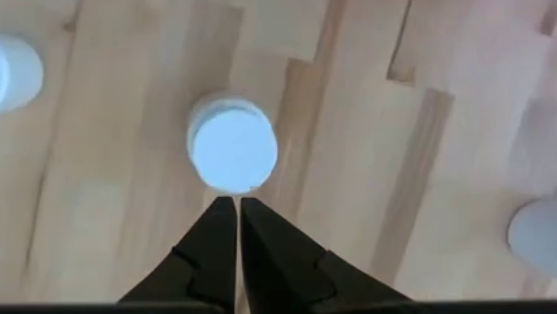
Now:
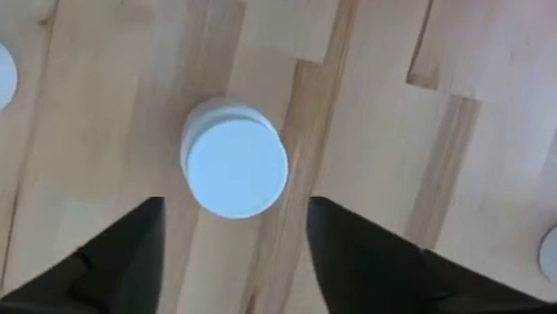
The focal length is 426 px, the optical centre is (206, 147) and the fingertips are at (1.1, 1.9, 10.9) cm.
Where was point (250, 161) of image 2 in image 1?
[246, 144]
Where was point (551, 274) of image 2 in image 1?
[517, 250]
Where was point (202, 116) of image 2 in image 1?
[205, 107]
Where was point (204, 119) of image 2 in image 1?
[207, 109]
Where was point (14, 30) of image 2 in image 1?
[42, 33]
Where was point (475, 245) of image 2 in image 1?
[450, 226]
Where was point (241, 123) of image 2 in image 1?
[238, 113]
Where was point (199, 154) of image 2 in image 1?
[203, 140]
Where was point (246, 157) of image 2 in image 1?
[243, 141]
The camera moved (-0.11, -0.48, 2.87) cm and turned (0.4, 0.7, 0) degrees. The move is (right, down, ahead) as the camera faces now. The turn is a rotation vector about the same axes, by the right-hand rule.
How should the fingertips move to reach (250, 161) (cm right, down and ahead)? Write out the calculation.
Same point in image 1: (246, 144)
Lens distortion: small
Corrected for the turn = (246, 144) rotated by (-0.4, -0.7, 0) degrees = (241, 147)
Disparity in y = 147 - 161 = -14 px
Pixels from centre = 147 - 147 = 0 px
Depth = (focal length * move down - pixels from centre * move ahead) / disparity = (426 * (-0.48) - 0 * 2.87) / (-14) = (-204.48 - 0) / (-14) = -204.48 / (-14) = 14.6 cm
Right of the camera = (x - centre x) * depth / focal length = (250 - 206) * 14.6 / 426 = 1.5 cm
Down from the camera = (y - centre y) * depth / focal length = (161 - 147) * 14.6 / 426 = 0.5 cm
Offset = (right, down, depth) - fingertips = (1.5, 0.5, 14.6) - (1.1, 1.9, 10.9) = (0.4, -1.4, 3.7) cm
If I closed now, would that point be between the fingertips? no
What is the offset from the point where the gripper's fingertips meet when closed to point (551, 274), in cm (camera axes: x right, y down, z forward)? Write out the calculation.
Same point in image 1: (517, 250)
Lens distortion: small
Corrected for the turn = (517, 250) rotated by (-0.4, -0.7, 0) degrees = (510, 252)
Disparity in x = 510 - 551 = -41 px
Pixels from centre = 510 - 206 = 304 px
Depth = (focal length * move right - pixels from centre * move ahead) / disparity = (426 * (-0.11) - 304 * 2.87) / (-41) = (-46.86 - 872.48) / (-41) = -919.34 / (-41) = 22.4 cm
Right of the camera ≈ 18.4 cm
Down from the camera ≈ 6.8 cm
Offset = (right, down, depth) - fingertips = (18.4, 6.8, 22.4) - (1.1, 1.9, 10.9) = (17.3, 4.9, 11.5) cm
If I closed now, would that point be between the fingertips? no
